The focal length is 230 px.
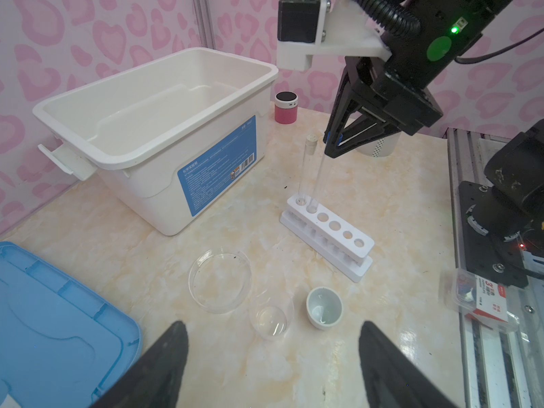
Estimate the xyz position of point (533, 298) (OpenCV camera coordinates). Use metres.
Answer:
(0.359, 0.120, 0.317)

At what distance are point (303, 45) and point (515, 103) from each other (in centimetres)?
63.2

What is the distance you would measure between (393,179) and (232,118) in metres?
0.346

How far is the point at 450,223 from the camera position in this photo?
402mm

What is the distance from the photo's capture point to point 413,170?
491mm

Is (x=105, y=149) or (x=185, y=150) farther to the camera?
(x=105, y=149)

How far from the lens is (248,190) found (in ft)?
1.507

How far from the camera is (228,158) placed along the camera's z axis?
0.405 meters

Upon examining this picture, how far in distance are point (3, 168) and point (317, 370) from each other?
59.5cm

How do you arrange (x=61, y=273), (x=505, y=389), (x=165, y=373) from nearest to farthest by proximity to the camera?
1. (x=165, y=373)
2. (x=505, y=389)
3. (x=61, y=273)

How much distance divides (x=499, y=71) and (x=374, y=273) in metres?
0.524

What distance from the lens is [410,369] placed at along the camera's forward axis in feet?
0.220

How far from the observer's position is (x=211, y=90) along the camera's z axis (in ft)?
1.724

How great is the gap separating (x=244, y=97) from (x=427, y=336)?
396 mm

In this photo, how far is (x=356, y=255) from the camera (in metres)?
0.309

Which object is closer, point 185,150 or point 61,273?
point 185,150

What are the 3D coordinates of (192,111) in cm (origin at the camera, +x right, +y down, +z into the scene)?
(-18.7, -20.2, 53.2)

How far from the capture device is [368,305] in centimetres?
31.5

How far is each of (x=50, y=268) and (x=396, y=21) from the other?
1.662 feet

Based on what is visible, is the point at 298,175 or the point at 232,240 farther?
the point at 298,175

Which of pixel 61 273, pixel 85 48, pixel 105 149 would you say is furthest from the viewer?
pixel 85 48

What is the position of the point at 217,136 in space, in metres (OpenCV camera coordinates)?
(-0.086, -0.098, 0.354)

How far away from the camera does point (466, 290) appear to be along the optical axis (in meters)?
0.302
